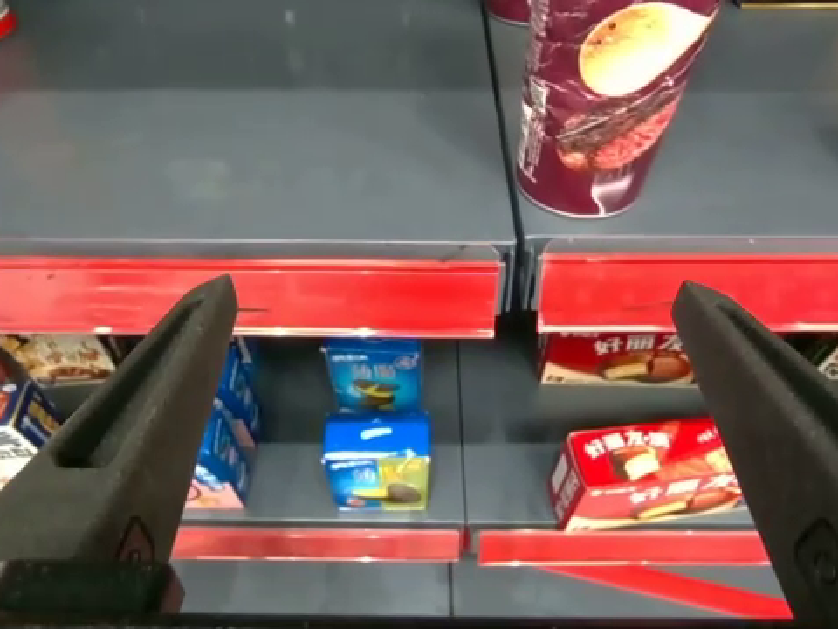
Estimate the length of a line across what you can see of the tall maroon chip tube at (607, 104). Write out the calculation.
Physical size ≈ 6.4 cm
Edges: (523, 96), (675, 111)
Size in pixels = sqrt((675 - 523)^2 + (111 - 96)^2) = 153 px
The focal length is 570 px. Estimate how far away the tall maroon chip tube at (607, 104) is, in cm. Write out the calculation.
Depth = focal length * physical size / size in pixels = 570 * 6.4 / 153 = 23.8 cm
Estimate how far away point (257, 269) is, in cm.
26.4
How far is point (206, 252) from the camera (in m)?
0.267
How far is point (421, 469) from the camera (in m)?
0.521
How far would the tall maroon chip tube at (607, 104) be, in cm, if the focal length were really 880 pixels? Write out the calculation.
Depth = focal length * physical size / size in pixels = 880 * 6.4 / 153 = 36.8 cm
